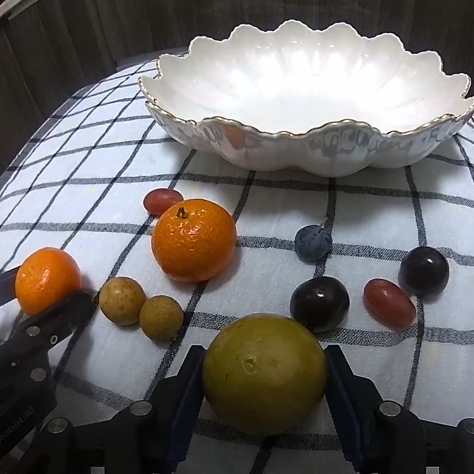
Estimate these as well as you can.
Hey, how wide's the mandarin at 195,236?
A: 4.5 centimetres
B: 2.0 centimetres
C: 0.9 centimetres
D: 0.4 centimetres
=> A
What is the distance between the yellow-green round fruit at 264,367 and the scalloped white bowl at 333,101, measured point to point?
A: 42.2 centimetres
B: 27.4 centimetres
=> B
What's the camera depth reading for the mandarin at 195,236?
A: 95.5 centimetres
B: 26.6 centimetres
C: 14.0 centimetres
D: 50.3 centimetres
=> C
